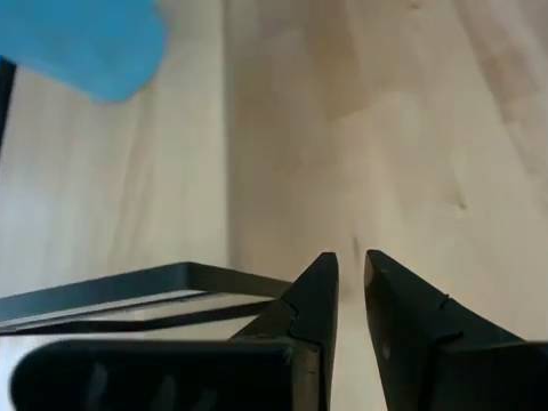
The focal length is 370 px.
Prompt: which one closer to camera, pixel column 458, row 75 or pixel column 509, row 188?
Response: pixel column 509, row 188

Prompt: Pixel column 424, row 267 and pixel column 101, row 257: which is further from the camera?
Response: pixel column 424, row 267

Prompt: Report the depth value at pixel column 51, row 231. I need it in cm.
Response: 24.0

Prompt: distance camera pixel column 137, row 210
I need it in cm.
Response: 21.1

Prompt: Give the depth of pixel column 70, row 130 relative to the camera. I need it in cm.
Response: 26.4

Prompt: Distance between pixel column 424, row 267 and pixel column 509, row 188 please
I need it in cm.
Response: 8.6

Prompt: Measure the straight-line distance from pixel column 137, row 210 to pixel column 101, row 257. I need it in cm.
Response: 3.3

